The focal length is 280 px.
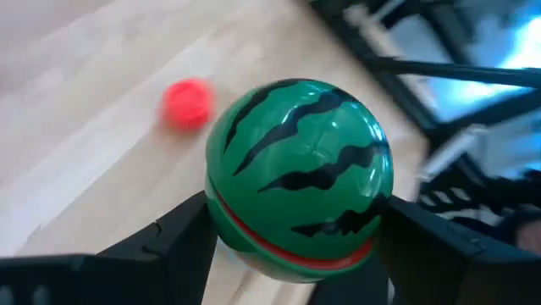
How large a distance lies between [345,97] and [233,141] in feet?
0.120

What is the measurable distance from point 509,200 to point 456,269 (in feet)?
2.615

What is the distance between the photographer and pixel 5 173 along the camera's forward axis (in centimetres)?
23.5

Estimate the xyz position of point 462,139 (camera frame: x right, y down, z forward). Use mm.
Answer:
(390, -27, 548)

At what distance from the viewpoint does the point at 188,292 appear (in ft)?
0.235

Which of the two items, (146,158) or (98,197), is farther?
(146,158)

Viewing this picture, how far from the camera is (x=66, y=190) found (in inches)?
9.95

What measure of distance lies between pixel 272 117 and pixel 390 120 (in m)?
0.556

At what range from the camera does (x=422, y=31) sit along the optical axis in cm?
79.2

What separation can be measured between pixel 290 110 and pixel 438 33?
0.906 metres

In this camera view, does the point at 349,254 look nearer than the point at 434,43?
Yes

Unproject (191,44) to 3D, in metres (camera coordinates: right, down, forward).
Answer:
(-0.108, -0.148, 0.377)

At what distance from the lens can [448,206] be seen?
72.1 centimetres

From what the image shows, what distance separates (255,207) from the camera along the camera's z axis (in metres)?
0.073

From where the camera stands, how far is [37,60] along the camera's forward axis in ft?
0.905

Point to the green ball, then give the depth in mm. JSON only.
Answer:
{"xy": [298, 173], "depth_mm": 70}

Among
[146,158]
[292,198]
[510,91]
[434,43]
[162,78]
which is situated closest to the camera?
[292,198]

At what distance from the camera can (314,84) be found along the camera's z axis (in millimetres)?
84
